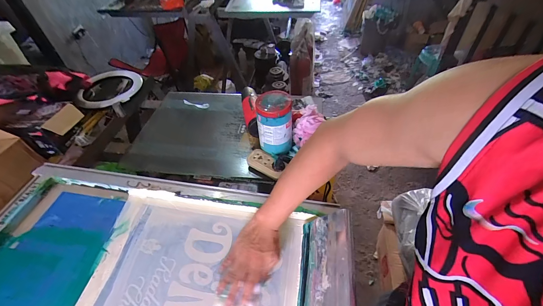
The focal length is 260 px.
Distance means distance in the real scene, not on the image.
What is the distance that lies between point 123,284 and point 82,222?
0.20m

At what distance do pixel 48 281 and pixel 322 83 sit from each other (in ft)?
8.54

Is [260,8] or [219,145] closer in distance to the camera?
[219,145]

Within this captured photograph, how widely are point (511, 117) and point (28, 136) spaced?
984mm

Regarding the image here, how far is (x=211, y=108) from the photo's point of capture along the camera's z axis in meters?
0.96

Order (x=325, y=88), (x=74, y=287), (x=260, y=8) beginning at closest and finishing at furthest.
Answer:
1. (x=74, y=287)
2. (x=260, y=8)
3. (x=325, y=88)

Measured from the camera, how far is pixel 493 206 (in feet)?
0.69

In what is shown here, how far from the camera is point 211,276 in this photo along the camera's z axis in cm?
52.4

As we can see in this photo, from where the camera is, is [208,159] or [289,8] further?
[289,8]

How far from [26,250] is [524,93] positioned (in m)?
0.82

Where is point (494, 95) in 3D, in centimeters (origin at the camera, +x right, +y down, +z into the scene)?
(17.4, -4.5, 20.5)

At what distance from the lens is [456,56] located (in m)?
2.14

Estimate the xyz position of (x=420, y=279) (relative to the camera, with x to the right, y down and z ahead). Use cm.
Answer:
(17.7, 15.1, 31.4)

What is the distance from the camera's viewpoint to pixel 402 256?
1.05 metres

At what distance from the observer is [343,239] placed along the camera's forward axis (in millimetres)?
490

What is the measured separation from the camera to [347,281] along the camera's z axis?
1.422ft

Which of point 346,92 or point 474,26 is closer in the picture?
point 474,26

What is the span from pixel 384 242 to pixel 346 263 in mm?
1028

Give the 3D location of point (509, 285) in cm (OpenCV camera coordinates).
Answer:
(19.6, 10.8, 21.6)

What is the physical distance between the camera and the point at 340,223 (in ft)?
1.71

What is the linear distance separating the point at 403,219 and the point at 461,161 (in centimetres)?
100.1

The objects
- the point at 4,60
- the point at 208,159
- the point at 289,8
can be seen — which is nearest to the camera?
the point at 208,159

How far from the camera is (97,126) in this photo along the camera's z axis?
979 millimetres
